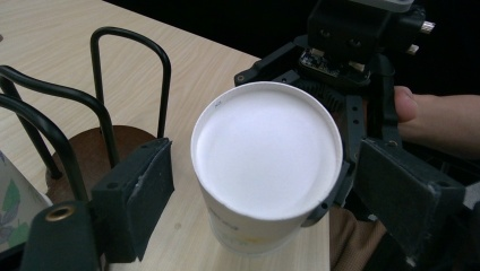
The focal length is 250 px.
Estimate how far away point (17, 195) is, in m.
0.117
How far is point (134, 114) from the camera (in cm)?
31.1
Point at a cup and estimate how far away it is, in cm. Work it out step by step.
Pixel: (267, 153)
Endpoints: (201, 184), (341, 143)
Size in the image = sqrt((341 - 201)**2 + (184 - 143)**2) = 146 px
True size ~ 4.9 cm
Distance = focal length * true size / size in the image = 250 * 4.9 / 146 = 8.4 cm
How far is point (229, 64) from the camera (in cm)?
46.4
